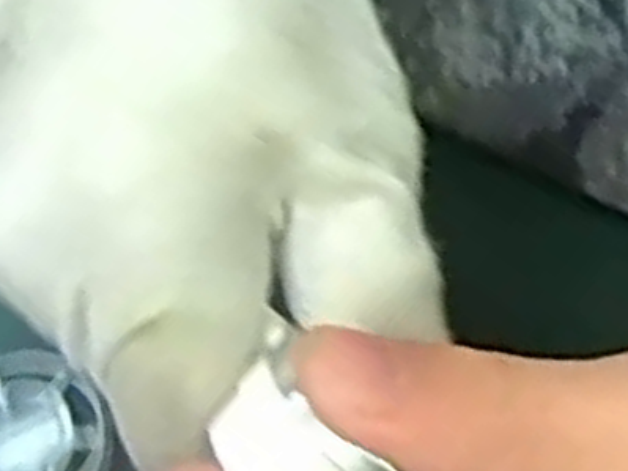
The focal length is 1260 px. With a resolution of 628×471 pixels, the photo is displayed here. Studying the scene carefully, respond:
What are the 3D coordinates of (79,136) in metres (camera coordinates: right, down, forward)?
(-0.036, -0.015, 0.193)

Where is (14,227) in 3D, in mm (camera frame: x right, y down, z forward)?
(-47, -1, 196)

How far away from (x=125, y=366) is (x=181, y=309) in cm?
1.5

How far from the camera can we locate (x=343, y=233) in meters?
0.200

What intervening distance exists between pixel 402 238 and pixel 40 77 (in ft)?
0.207

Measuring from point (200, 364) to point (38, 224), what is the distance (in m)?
0.034

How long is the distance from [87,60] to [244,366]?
0.054 m

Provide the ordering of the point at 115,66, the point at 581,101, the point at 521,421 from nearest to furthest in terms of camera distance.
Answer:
1. the point at 521,421
2. the point at 115,66
3. the point at 581,101

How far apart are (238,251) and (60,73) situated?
0.133 feet

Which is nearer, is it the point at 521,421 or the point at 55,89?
the point at 521,421

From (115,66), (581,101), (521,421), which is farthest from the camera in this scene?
(581,101)

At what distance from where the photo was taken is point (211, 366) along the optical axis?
19.0 cm

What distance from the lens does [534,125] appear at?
0.956 ft

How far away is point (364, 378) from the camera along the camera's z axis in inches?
6.66

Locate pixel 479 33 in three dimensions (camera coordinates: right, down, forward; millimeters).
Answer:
(37, -45, 286)

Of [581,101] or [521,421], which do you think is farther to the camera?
[581,101]

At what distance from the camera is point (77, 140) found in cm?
19.3

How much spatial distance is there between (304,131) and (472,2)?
0.335 feet

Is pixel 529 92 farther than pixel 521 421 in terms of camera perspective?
Yes

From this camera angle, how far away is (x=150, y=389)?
190 millimetres

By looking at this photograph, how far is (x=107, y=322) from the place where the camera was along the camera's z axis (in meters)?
0.190

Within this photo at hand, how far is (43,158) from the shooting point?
0.195 m

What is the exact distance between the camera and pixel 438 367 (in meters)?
0.173
